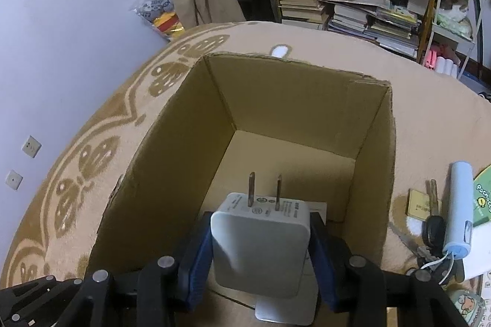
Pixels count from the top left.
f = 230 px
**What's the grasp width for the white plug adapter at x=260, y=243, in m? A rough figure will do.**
I'd estimate 0.04 m.

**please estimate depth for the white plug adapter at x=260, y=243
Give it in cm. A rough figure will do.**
Close to 9 cm.

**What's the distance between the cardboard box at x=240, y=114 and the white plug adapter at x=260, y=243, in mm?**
It's about 152 mm.

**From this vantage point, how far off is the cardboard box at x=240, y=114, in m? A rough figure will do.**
About 0.22 m.

